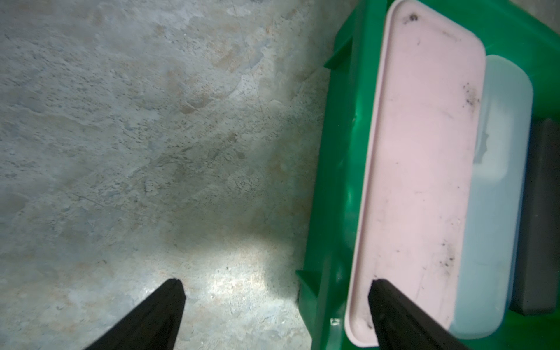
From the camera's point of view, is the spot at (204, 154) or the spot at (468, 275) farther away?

The spot at (468, 275)

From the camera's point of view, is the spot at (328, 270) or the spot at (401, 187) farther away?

The spot at (401, 187)

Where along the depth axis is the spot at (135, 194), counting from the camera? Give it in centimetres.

12.5 centimeters

